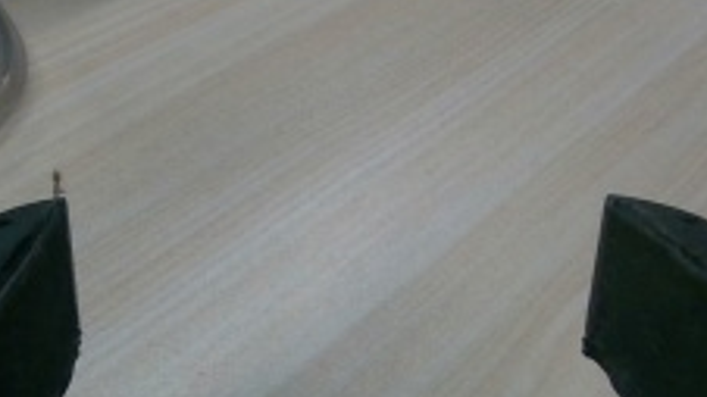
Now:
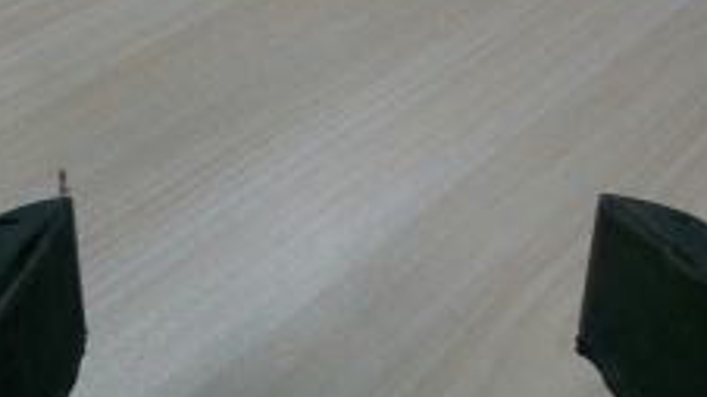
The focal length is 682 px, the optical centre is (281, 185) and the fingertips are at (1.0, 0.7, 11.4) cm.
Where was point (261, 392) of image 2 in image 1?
out of view
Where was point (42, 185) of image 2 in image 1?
[106, 213]
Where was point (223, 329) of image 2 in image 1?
[278, 347]
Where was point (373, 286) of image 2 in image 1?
[419, 305]
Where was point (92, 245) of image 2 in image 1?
[151, 270]
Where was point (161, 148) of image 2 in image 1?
[214, 177]
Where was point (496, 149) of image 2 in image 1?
[532, 173]
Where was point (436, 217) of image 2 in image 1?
[477, 239]
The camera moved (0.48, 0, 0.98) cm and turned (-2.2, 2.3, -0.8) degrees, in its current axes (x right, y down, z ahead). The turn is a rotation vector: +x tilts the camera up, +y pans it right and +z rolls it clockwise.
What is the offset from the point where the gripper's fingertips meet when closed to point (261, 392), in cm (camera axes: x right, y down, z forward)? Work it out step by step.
In image 1: out of view, so can't triangulate
Depth by eye ≈ 13.6 cm
Right of the camera = (x − centre x) × depth / focal length = (261 − 281) × 13.6 / 682 = -0.4 cm
Down from the camera = (y − centre y) × depth / focal length = (392 − 185) × 13.6 / 682 = 4.1 cm
From the fingertips = (right, down, depth) − fingertips = (-0.4, 4.1, 13.6) − (1.0, 0.7, 11.4) = (-1.4, 3.4, 2.2) cm
Between the fingers? no
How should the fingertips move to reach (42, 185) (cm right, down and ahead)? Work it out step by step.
In image 1: (106, 213)
Lens distortion: small
With the camera's turn undone = (106, 213) rotated by (2.2, -2.3, 0.8) degrees = (76, 184)
Parallax in x = 76 − 42 = 34 px
Pixels from centre = 76 − 281 = -205 px
Depth = (focal length × move right − pixels from centre × move ahead) / parallax = (682 × 0.48 − (-205) × 0.98) / 34 = (327.36 − (-200.9)) / 34 = 528.26 / 34 = 15.5 cm
Right of the camera = (x − centre x) × depth / focal length = (42 − 281) × 15.5 / 682 = -5.4 cm
Down from the camera = (y − centre y) × depth / focal length = (185 − 185) × 15.5 / 682 = 0.0 cm
From the fingertips = (right, down, depth) − fingertips = (-5.4, 0.0, 15.5) − (1.0, 0.7, 11.4) = (-6.4, -0.7, 4.1) cm
Between the fingers? no
